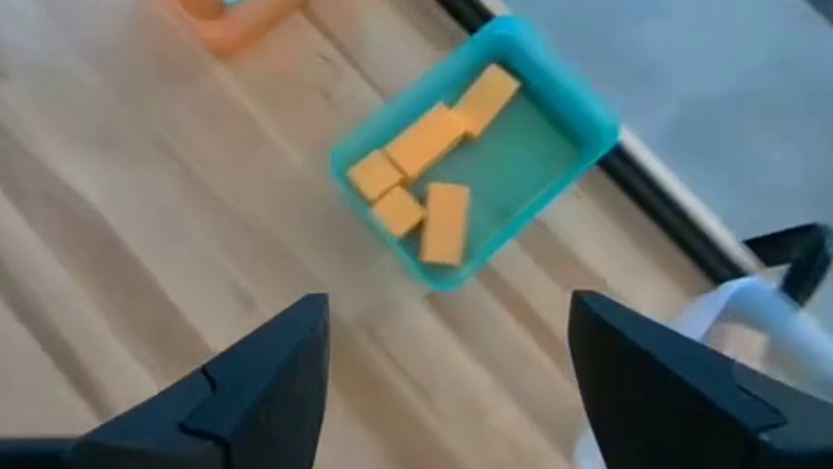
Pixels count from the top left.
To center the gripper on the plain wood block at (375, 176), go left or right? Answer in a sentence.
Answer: To reach the plain wood block at (375, 176), the hand has to go left.
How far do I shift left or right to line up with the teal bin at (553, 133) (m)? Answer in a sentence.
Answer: The left/right gap between the gripper fingers and the teal bin at (553, 133) measures 0.115 metres right.
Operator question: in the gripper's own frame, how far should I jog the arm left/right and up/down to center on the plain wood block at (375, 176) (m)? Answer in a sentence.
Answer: In the gripper frame, pointing the fingers straight at the plain wood block at (375, 176) calls for a shift of 0.030 metres left and 0.071 metres down.
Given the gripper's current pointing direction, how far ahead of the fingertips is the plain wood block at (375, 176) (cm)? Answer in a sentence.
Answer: The gripper's remaining advance to be level with the plain wood block at (375, 176) is 32.3 centimetres.
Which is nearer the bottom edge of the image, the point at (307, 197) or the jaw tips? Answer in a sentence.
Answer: The jaw tips are closer to the bottom edge than the point at (307, 197).
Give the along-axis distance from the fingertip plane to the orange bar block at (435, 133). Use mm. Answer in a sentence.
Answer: Along the tool axis, the orange bar block at (435, 133) sits beyond the tool tip by 345 millimetres.
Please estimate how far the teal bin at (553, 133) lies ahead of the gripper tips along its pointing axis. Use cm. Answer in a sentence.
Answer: Moving straight along its axis, the tool tip reaches the level of the teal bin at (553, 133) after 38.3 centimetres.
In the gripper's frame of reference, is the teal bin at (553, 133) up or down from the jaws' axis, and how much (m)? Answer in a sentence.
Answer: In gripper coordinates, the vertical correction needed to align with the teal bin at (553, 133) is 0.052 metres down.
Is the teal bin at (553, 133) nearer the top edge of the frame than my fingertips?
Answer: Yes.
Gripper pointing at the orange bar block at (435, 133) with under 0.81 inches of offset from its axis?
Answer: no
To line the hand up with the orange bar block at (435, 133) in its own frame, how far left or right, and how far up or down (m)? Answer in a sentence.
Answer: The alignment correction needed for the orange bar block at (435, 133) in the end effector's frame is 0.015 metres right and 0.044 metres down.
